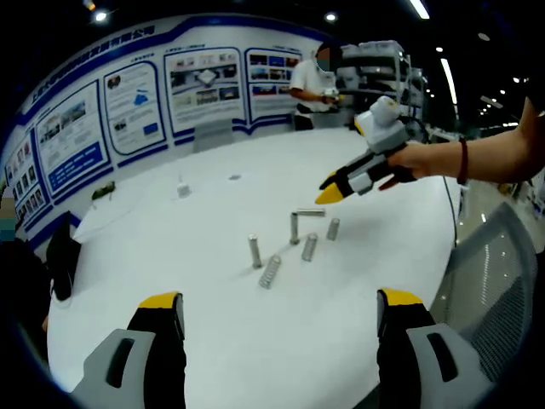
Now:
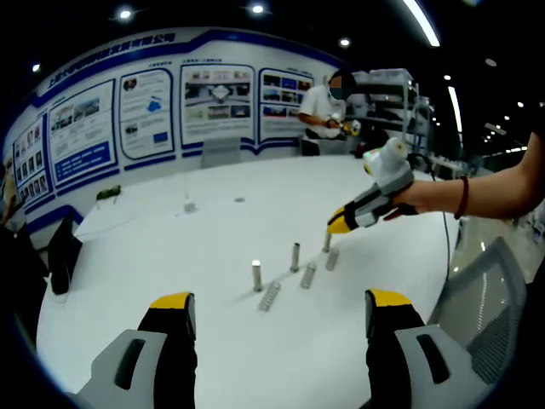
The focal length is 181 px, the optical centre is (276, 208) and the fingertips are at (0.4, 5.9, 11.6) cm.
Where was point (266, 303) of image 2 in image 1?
[267, 279]
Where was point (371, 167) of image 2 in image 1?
[363, 126]
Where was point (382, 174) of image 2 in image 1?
[375, 131]
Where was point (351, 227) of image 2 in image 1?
[345, 193]
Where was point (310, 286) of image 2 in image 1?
[312, 258]
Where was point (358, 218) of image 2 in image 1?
[353, 181]
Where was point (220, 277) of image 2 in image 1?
[218, 256]
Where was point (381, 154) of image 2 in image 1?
[373, 111]
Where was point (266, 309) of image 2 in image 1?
[267, 286]
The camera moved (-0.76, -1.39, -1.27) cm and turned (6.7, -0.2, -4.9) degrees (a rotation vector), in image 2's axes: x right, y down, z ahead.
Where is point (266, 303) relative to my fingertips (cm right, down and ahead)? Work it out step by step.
Same point in image 1: (267, 279)
Lens distortion: small
Without the rotation = (267, 279) rotated by (-6.7, 0.2, 4.9) degrees = (260, 304)
Shift in x = 260 - 266 = -6 px, too small to triangulate
Depth by eye ≈ 24.5 cm
Right of the camera ≈ -1.5 cm
Down from the camera ≈ 14.3 cm
Offset = (right, down, depth) - fingertips = (-1.5, 14.3, 24.5) - (0.4, 5.9, 11.6) = (-1.9, 8.4, 12.9) cm
If I closed now, would that point be between the fingertips? no
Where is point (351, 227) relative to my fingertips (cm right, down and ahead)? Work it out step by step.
Same point in image 1: (345, 193)
Lens distortion: small
Without the rotation = (345, 193) rotated by (-6.7, 0.2, 4.9) degrees = (346, 220)
Shift in y = 220 - 227 = -7 px, too small to triangulate
Depth by eye ≈ 29.0 cm
Right of the camera ≈ 12.7 cm
Down from the camera ≈ 3.1 cm
Offset = (right, down, depth) - fingertips = (12.7, 3.1, 29.0) - (0.4, 5.9, 11.6) = (12.3, -2.8, 17.4) cm
If I closed now, would that point be between the fingertips? no
